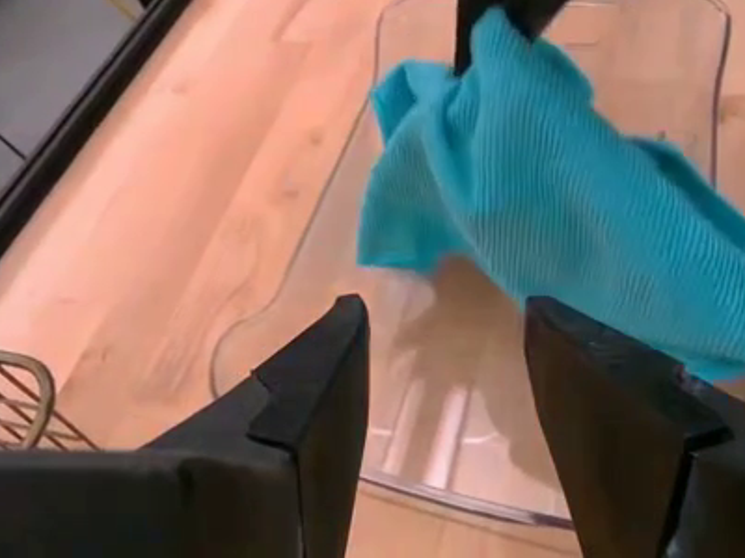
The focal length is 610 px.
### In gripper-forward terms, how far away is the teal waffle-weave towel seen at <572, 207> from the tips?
87 millimetres ahead.

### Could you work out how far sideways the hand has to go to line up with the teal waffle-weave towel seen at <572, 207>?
That's 48 millimetres to the right.

